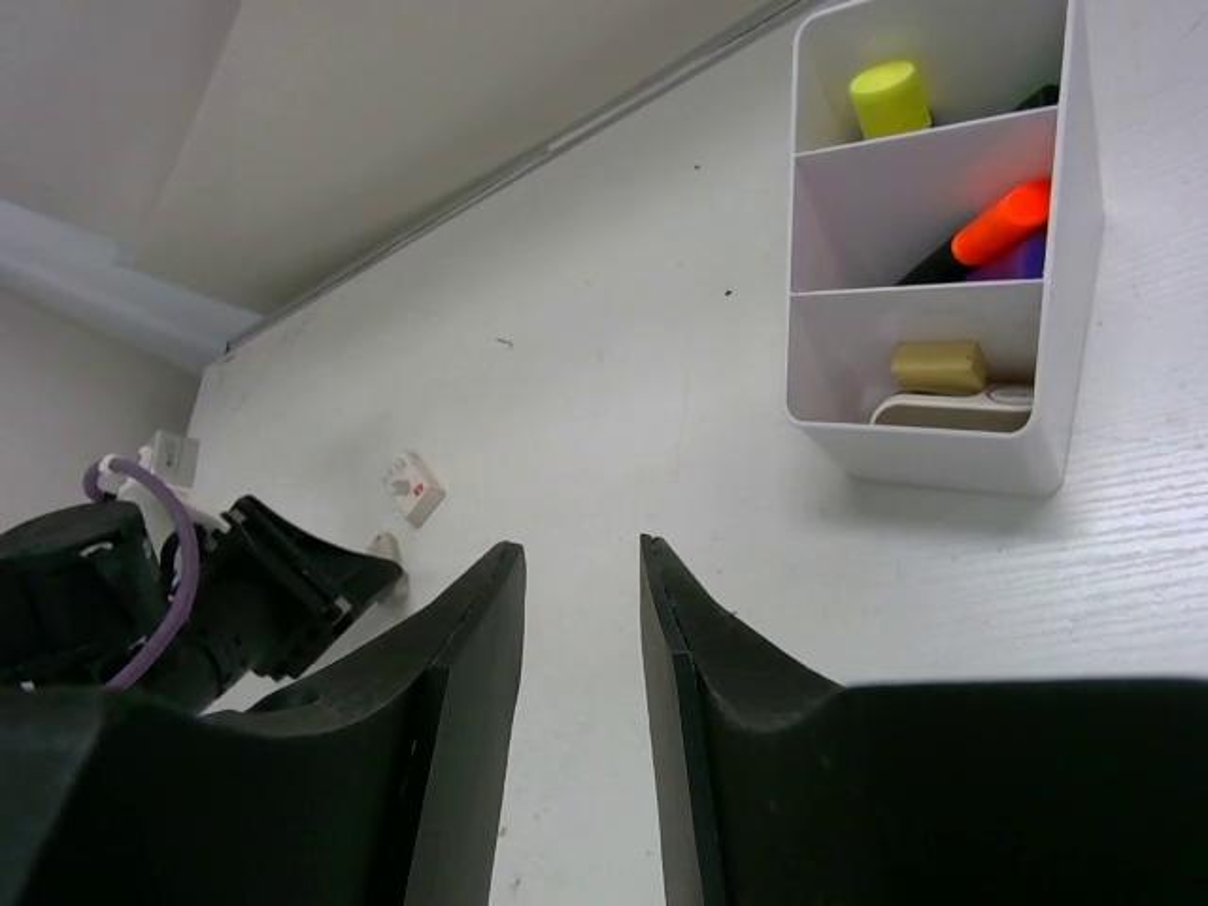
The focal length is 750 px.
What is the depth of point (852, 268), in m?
0.341
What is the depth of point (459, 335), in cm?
59.1
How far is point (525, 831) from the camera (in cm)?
39.1
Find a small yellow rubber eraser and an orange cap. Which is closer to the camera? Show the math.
Small yellow rubber eraser: at (954, 367), depth ≈ 28.9 cm
Orange cap: at (1022, 212), depth ≈ 26.0 cm
Comparison: 26.0 < 28.9
Closer: orange cap
